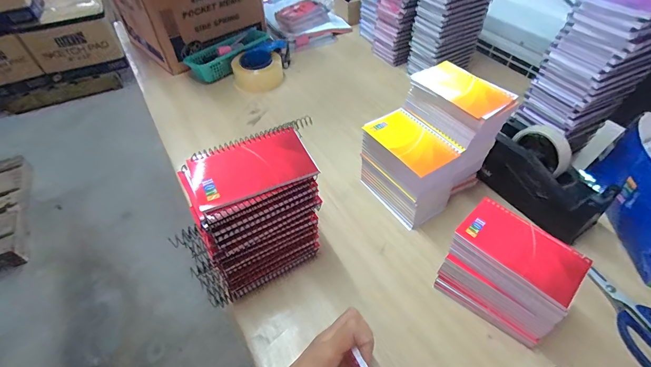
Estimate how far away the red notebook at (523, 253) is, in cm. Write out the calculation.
Endpoints: (466, 216), (579, 287)
Physical size ~ 15.4 cm
Size in the image = sqrt((579 - 466)**2 + (287 - 216)**2) = 133 px
Focal length ~ 320 px
Depth = focal length * physical size / size in the image = 320 * 15.4 / 133 = 37.1 cm
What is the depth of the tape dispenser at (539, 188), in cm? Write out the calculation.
Endpoints: (483, 162), (600, 218)
Physical size ~ 20.0 cm
Size in the image = sqrt((600 - 483)**2 + (218 - 162)**2) = 130 px
Depth = focal length * physical size / size in the image = 320 * 20.0 / 130 = 49.2 cm
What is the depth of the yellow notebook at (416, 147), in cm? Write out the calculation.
Endpoints: (362, 128), (459, 155)
Physical size ~ 15.2 cm
Size in the image = sqrt((459 - 362)**2 + (155 - 128)**2) = 101 px
Depth = focal length * physical size / size in the image = 320 * 15.2 / 101 = 48.2 cm
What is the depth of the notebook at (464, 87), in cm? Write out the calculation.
Endpoints: (411, 76), (517, 97)
Physical size ~ 16.4 cm
Size in the image = sqrt((517 - 411)**2 + (97 - 76)**2) = 108 px
Depth = focal length * physical size / size in the image = 320 * 16.4 / 108 = 48.6 cm
